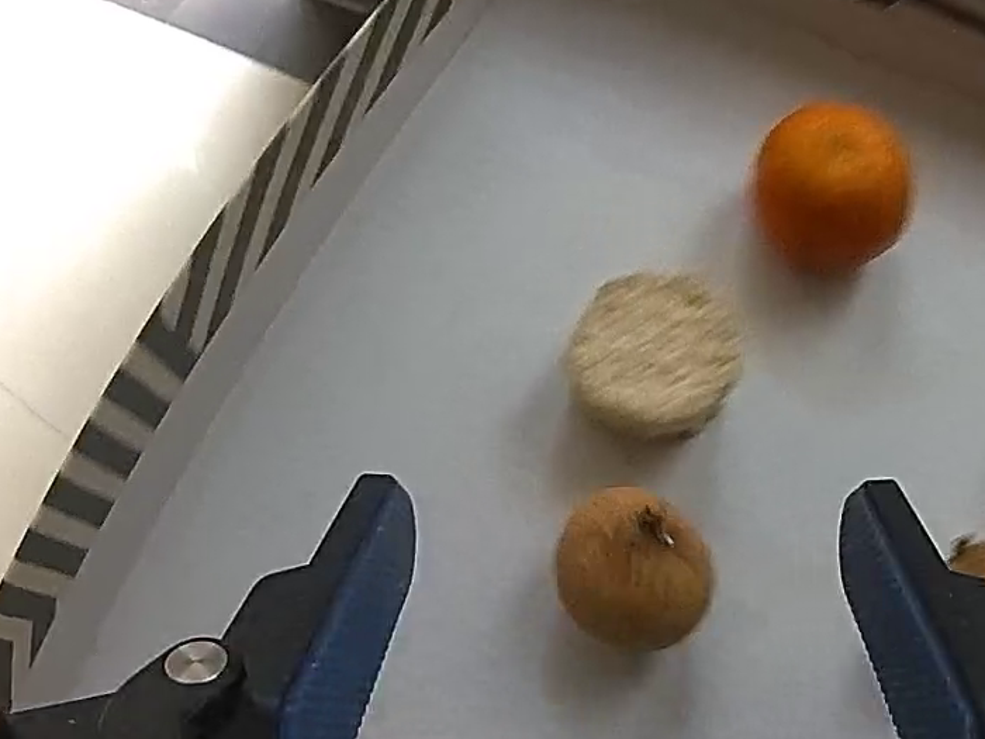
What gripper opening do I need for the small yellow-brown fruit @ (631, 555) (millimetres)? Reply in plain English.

The width across the small yellow-brown fruit @ (631, 555) works out to 28 millimetres.

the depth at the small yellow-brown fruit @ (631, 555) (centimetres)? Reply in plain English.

The estimated depth of the small yellow-brown fruit @ (631, 555) from the camera is 13.5 centimetres.

